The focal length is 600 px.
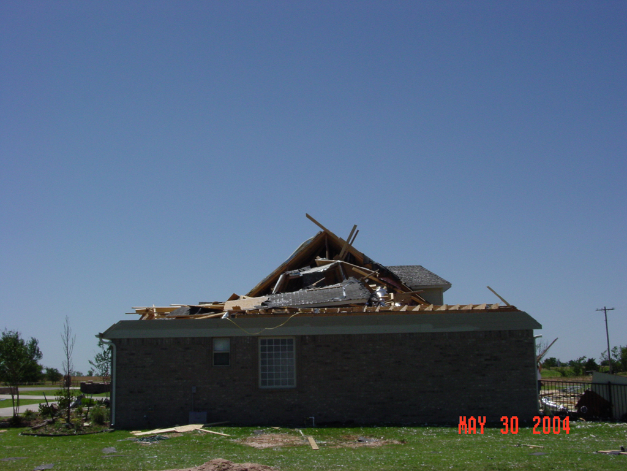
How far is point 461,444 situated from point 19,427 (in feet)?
51.8

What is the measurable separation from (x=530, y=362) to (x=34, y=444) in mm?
14606

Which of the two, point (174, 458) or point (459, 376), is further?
point (459, 376)

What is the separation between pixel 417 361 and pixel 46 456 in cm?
1056

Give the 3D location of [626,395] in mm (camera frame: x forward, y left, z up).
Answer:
(19578, -10270, -5231)

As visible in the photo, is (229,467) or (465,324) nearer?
(229,467)

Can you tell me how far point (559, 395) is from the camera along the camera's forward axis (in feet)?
94.9

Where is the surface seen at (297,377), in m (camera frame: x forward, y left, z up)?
(18.36, 0.48, -4.36)

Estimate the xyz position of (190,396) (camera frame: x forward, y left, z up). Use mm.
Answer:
(18375, 3797, -4947)

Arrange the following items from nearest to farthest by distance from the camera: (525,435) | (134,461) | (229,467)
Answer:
(229,467) < (134,461) < (525,435)

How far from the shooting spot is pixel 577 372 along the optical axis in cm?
4931

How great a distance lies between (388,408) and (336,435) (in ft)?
8.72

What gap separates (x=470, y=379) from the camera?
18484 mm

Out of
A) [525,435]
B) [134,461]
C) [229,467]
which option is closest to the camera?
[229,467]

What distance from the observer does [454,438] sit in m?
15.3

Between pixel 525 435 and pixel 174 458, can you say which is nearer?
pixel 174 458

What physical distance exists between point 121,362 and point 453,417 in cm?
1041

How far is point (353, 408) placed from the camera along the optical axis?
18281 mm

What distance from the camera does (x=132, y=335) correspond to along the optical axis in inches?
735

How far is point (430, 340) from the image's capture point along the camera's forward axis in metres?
18.6

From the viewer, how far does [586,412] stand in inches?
788

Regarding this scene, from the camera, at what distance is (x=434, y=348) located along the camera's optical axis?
18531mm

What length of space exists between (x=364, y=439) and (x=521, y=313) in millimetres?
6783
